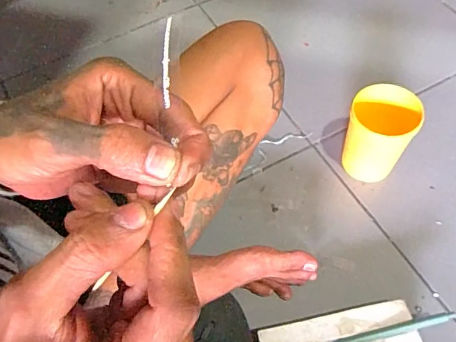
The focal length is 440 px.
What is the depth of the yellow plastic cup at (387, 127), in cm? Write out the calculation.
Endpoints: (382, 83), (381, 181)
Actual size ≈ 14.0 cm
Apparent size = √((382 − 381)² + (181 − 83)²) = 98 px
Depth = focal length × actual size ÷ apparent size = 440 × 14.0 ÷ 98 = 62.9 cm
